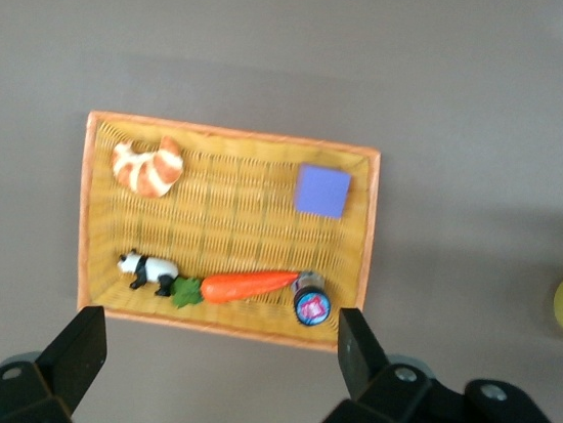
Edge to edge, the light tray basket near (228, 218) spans 28.1 cm.
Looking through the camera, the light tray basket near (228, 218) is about 59.5 cm away.
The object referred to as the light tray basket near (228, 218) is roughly 39.8 cm long.
